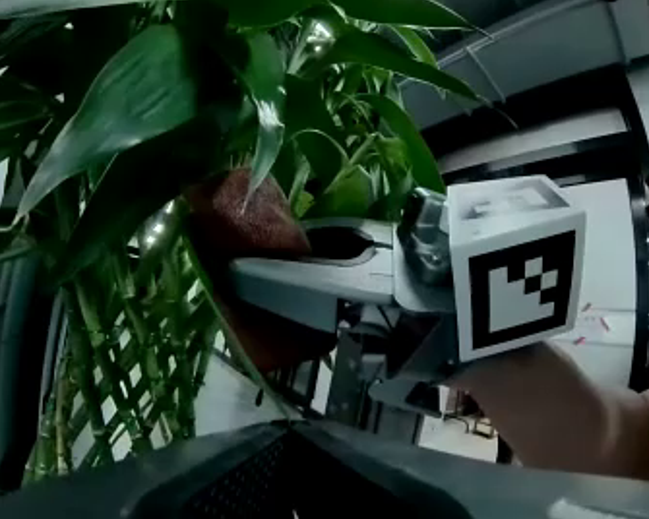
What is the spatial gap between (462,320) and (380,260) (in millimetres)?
58

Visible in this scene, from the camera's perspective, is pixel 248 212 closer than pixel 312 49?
Yes

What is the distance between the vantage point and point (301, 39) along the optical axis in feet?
1.084

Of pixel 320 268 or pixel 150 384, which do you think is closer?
pixel 320 268

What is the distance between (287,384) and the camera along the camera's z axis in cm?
358.1

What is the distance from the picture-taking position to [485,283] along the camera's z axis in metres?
0.116

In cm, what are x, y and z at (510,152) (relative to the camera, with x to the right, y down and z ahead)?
(155.4, -90.5, 221.5)

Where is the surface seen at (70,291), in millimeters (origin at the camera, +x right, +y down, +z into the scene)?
(-261, 29, 236)

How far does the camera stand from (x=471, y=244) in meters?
0.110

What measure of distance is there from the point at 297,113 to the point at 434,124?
8.537 ft

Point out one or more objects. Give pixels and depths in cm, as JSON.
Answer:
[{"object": "cloth", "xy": [233, 210], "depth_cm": 15.0}]

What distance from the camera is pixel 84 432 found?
0.233 metres

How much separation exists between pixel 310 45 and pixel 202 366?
441mm

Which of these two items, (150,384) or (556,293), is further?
(150,384)

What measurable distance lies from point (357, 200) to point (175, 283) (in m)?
0.195

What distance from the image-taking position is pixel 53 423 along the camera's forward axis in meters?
0.234

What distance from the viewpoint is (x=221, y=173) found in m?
0.149

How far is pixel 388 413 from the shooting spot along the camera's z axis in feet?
6.997
